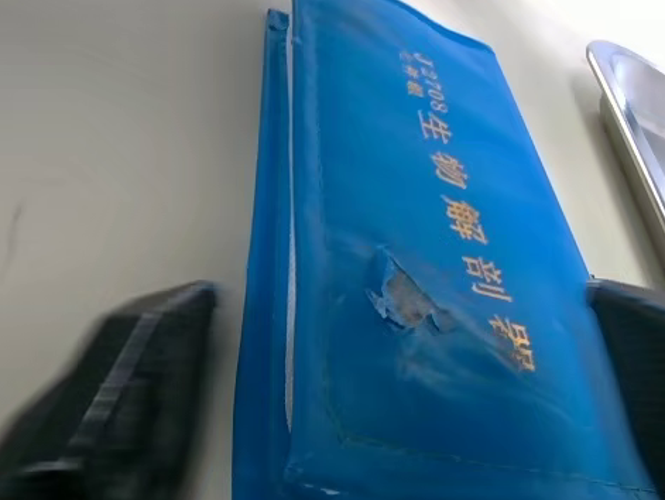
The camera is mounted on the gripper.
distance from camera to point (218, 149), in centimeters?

12.2 cm

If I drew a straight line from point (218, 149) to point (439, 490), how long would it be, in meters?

0.082 m

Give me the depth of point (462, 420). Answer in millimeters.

90 mm

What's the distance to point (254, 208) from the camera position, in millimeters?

115 mm

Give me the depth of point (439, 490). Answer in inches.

3.2 in

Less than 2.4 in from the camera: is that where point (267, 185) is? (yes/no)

no

